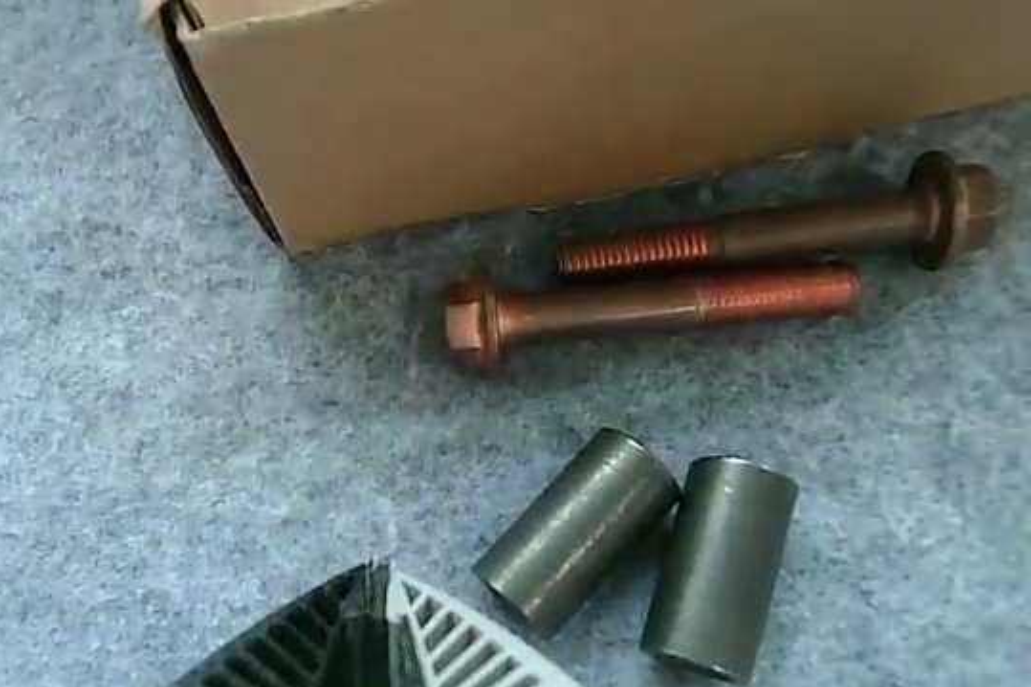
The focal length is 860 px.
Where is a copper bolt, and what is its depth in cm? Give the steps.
Location: (488, 320)
Opposite edges: (446, 327), (849, 310)
Apparent size = sqrt((849 - 446)^2 + (327 - 310)^2) = 403 px
Actual size: about 7.3 cm
Depth = focal length * actual size / apparent size = 860 * 7.3 / 403 = 15.6 cm
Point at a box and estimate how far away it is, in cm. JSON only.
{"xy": [356, 115], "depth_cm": 13.1}
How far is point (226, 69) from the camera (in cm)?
11.7
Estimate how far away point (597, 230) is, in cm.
16.6
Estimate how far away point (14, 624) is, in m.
0.158
